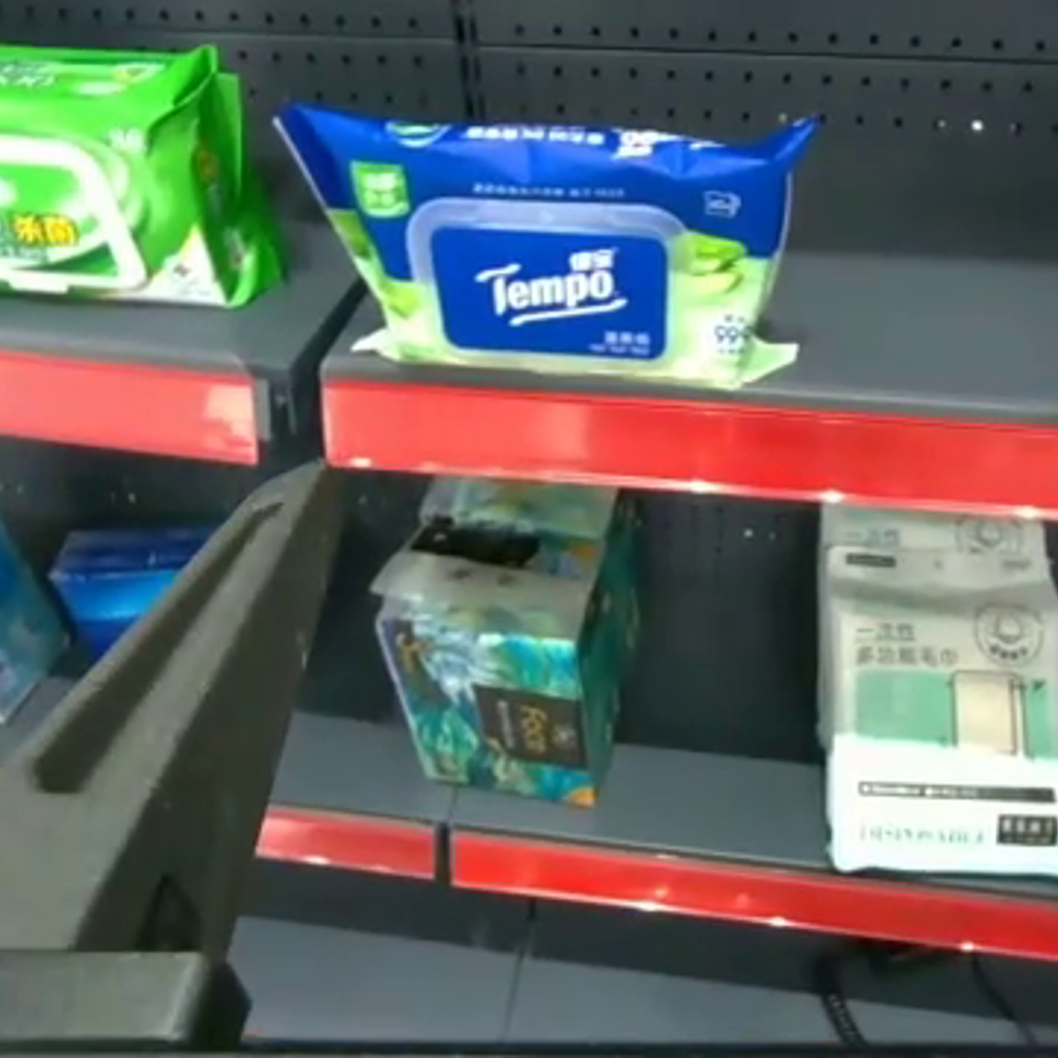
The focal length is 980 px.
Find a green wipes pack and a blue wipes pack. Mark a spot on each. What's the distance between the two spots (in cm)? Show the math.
Green wipes pack: pixel (33, 166), depth ≈ 41.3 cm
Blue wipes pack: pixel (562, 248), depth ≈ 37.9 cm
Difference in the image plane ≈ 23.6 cm
Depth difference = 41.3 - 37.9 = 3.4 cm
Total distance = √(difference in the image plane² + depth difference²) = √(23.6² + 3.4²) = 23.8 cm
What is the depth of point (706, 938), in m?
0.986
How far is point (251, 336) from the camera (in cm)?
44.6
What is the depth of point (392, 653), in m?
0.615
